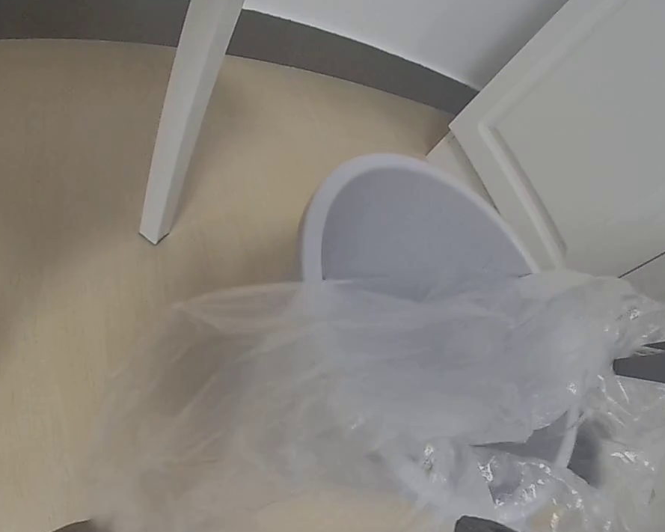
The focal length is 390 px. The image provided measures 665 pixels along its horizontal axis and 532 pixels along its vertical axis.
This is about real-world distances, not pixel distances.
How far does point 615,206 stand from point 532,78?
0.250 m

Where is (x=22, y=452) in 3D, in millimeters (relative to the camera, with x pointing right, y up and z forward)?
(-255, -147, 232)

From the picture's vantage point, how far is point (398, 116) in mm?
860

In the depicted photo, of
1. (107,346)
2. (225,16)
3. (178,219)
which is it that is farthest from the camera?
(178,219)

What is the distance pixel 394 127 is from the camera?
0.819 meters

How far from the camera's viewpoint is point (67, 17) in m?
0.471

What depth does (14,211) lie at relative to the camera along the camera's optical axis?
1.084ft

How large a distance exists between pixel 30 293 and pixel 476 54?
1.008 m

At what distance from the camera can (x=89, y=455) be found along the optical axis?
10.28 inches

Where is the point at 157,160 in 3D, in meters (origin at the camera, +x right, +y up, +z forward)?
(-0.150, 0.097, 0.317)

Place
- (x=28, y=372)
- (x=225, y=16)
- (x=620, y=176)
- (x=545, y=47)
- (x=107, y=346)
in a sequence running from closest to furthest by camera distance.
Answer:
(x=225, y=16) < (x=28, y=372) < (x=107, y=346) < (x=620, y=176) < (x=545, y=47)

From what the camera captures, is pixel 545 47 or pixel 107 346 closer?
pixel 107 346

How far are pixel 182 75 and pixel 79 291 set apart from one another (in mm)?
225

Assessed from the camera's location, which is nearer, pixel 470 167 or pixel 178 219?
pixel 178 219

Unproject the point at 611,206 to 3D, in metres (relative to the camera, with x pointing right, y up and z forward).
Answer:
(0.407, 0.098, 0.513)

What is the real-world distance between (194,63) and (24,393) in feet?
0.991

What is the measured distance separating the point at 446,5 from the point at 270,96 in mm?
426

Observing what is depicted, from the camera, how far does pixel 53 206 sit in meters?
0.357

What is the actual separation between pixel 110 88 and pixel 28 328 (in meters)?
0.377

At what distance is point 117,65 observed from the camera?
0.520 m

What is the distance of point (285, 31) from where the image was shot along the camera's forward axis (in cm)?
67.8

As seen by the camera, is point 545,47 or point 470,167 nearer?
point 545,47

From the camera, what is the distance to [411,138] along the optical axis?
83.2 centimetres
